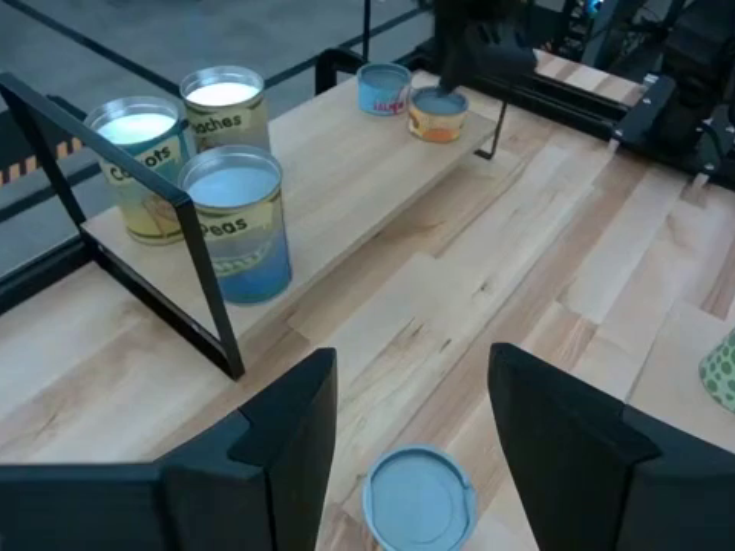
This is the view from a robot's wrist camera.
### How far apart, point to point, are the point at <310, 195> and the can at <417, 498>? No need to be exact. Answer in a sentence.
Measured point to point, the point at <310, 195> and the can at <417, 498> are 29 cm apart.

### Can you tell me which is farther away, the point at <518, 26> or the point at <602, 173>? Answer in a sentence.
Of the point at <518, 26> and the point at <602, 173>, the one sitting further away is the point at <602, 173>.

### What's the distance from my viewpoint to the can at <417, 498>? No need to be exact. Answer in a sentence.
The range from the camera to the can at <417, 498> is 28 cm.

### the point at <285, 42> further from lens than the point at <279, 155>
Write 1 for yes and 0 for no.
1

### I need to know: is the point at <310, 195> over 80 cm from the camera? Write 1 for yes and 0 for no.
0

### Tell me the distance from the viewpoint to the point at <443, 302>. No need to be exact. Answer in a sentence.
In this image, the depth of the point at <443, 302> is roughly 45 cm.

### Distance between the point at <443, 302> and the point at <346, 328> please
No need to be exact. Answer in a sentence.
From the point at <443, 302> to the point at <346, 328> it is 9 cm.

